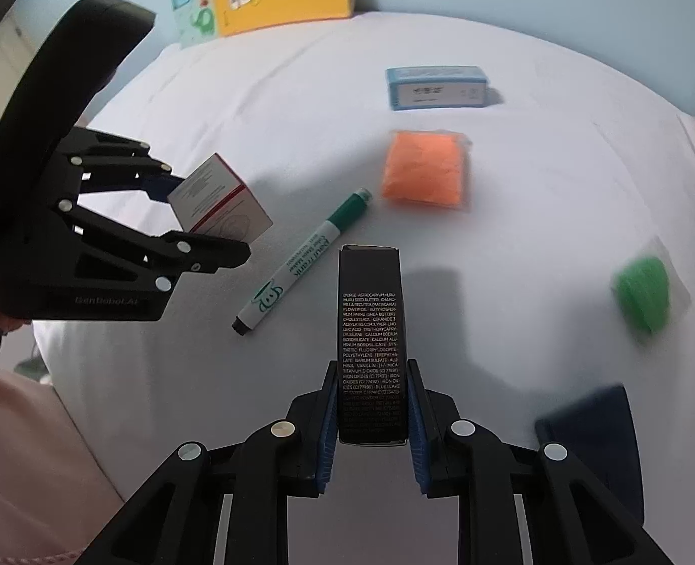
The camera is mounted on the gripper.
The image puts the surface at [190, 227] at a depth of 13.8 cm.
The image puts the surface at [630, 211] at a depth of 14.7 cm.
The image puts the surface at [346, 110] at a depth of 23.3 cm.
The image puts the surface at [531, 267] at a depth of 15.0 cm.
The image puts the surface at [446, 323] at a depth of 14.8 cm.
The image puts the surface at [169, 97] at a depth of 35.3 cm.
